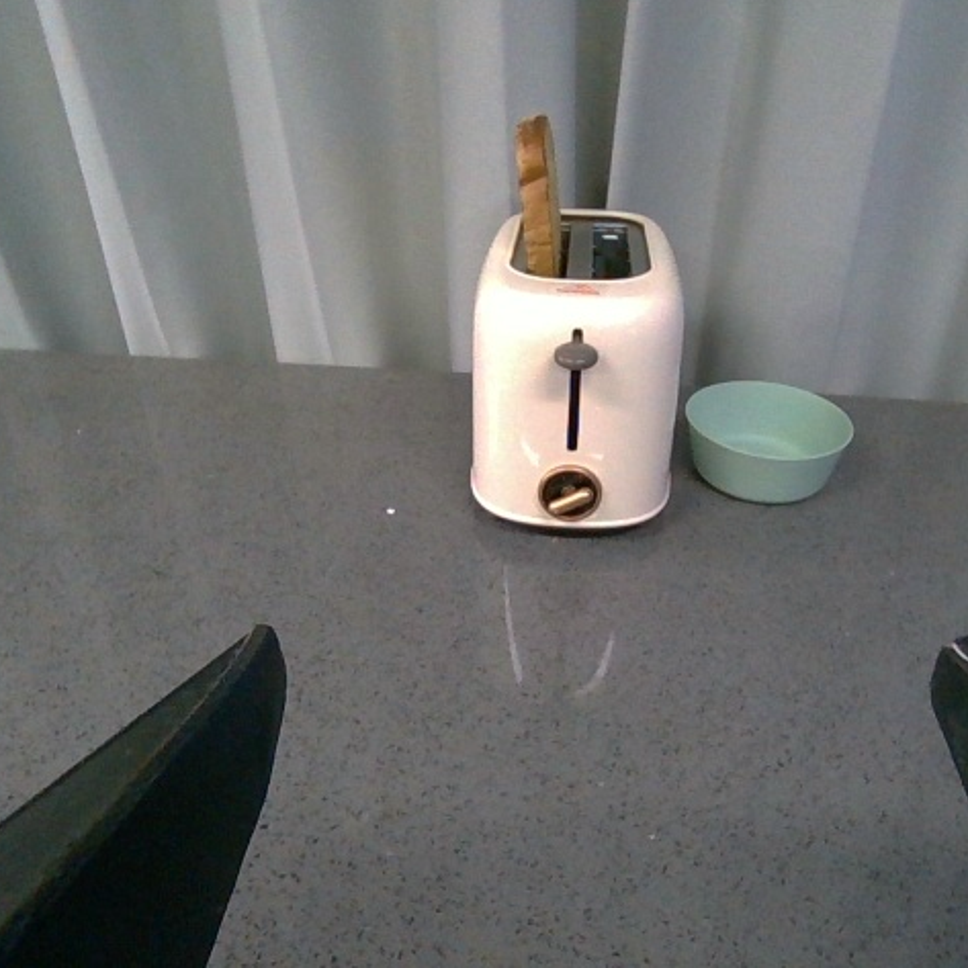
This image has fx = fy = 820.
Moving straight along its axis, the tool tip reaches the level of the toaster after 13.5 inches.
